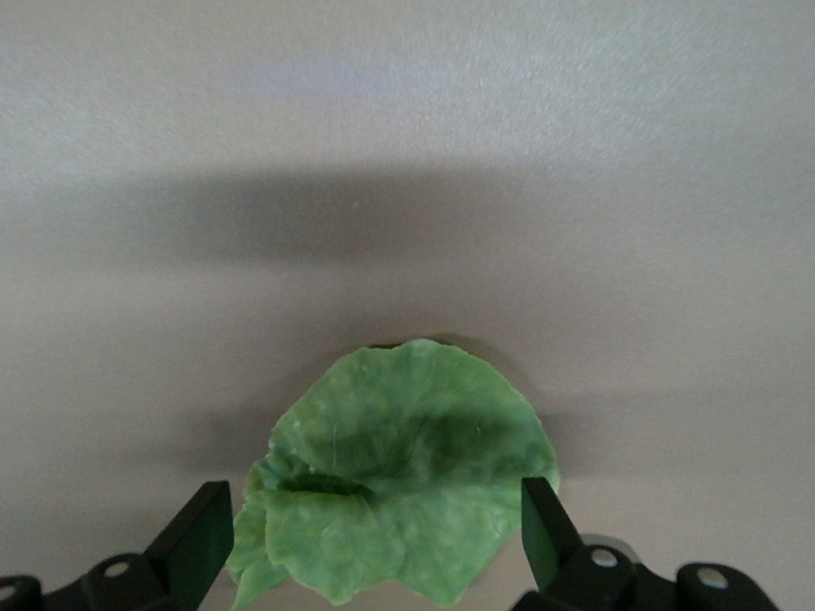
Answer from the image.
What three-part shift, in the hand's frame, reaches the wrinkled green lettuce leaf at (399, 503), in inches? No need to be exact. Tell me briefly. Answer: Move the gripper 0 in to the right, 1 in down and 1 in forward.
